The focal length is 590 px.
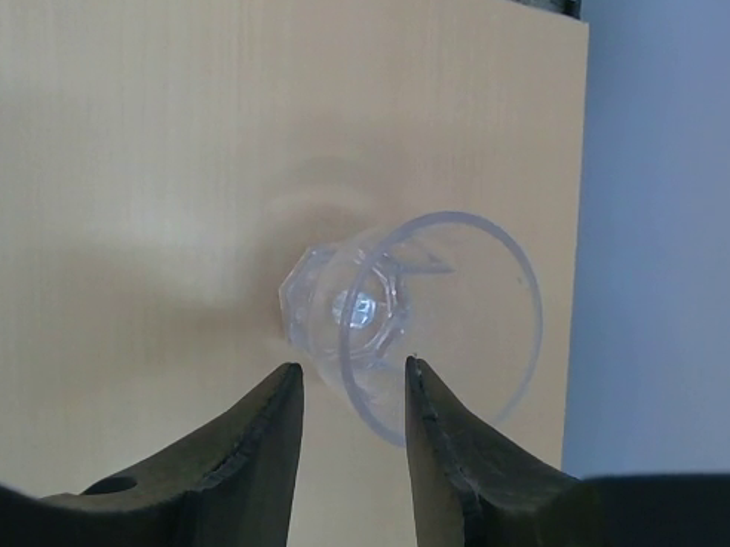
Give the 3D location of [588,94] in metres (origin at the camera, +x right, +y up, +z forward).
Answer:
(0.114, 0.092, 0.300)

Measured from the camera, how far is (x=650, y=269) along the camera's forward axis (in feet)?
0.89

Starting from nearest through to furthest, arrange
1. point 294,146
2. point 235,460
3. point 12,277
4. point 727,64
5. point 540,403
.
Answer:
point 235,460, point 12,277, point 294,146, point 727,64, point 540,403

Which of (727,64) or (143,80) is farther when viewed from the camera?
(727,64)

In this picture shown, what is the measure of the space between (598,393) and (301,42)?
21.9 centimetres

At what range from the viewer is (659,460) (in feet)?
0.87

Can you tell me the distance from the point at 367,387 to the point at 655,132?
0.18 meters

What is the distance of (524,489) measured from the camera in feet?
0.23

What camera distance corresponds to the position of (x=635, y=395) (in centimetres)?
27.8

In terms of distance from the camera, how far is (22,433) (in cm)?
17.4

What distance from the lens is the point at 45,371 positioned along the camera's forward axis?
17.6 centimetres

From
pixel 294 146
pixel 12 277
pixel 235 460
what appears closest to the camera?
pixel 235 460

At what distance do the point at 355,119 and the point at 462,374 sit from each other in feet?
0.38

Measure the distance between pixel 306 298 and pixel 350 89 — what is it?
79 millimetres

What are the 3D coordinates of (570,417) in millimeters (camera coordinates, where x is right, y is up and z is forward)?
(110, -77, 310)

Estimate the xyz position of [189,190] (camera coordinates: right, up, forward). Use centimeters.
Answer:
(-5.7, 2.7, 19.3)

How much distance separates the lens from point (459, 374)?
0.829ft

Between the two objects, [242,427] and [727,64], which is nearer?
[242,427]

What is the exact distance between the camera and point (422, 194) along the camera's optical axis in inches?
9.33

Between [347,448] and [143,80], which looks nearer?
[143,80]

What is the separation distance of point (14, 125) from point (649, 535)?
0.619ft

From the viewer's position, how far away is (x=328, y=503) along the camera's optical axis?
22.6cm

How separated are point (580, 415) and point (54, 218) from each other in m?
0.26
